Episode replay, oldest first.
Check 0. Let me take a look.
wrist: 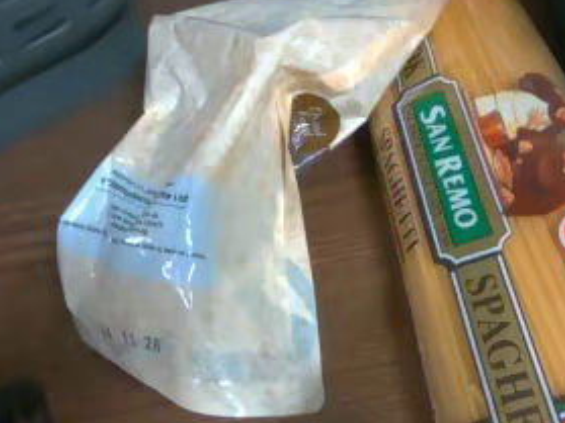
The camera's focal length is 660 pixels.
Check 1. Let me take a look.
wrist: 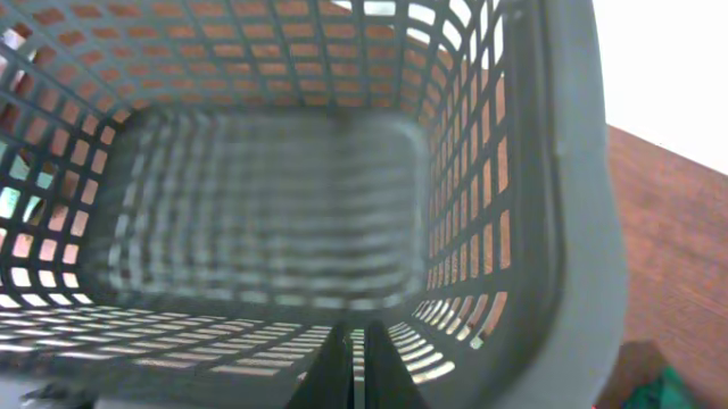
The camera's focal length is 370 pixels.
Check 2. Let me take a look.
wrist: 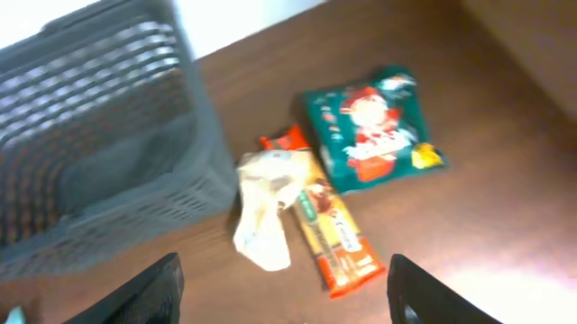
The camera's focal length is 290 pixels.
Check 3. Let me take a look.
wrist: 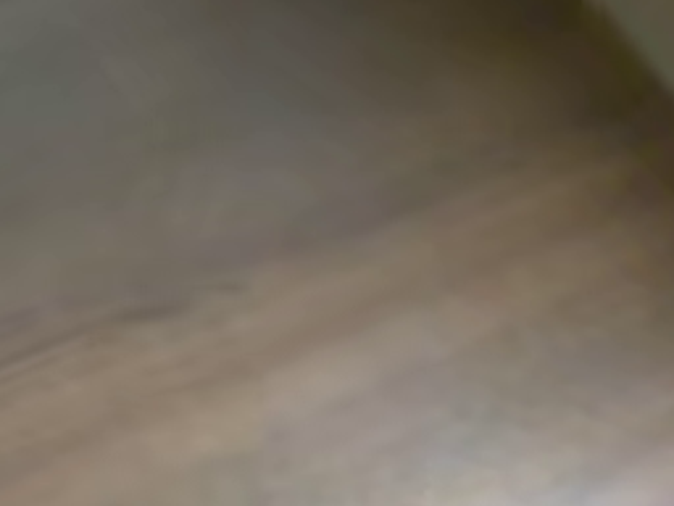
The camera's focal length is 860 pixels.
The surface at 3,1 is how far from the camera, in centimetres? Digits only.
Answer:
65.7
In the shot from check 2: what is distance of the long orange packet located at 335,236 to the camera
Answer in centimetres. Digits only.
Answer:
48.6
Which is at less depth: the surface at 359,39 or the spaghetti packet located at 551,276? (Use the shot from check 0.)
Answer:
spaghetti packet located at 551,276
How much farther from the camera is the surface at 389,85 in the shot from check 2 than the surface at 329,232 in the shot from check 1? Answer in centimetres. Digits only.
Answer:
12.5
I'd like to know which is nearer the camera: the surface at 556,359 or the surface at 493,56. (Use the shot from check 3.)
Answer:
surface at 556,359
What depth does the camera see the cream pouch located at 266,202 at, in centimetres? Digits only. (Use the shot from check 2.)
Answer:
49.6
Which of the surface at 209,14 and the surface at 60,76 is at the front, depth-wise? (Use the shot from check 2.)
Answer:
surface at 60,76
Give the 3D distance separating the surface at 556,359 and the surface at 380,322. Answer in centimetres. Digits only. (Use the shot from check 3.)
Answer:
11.6
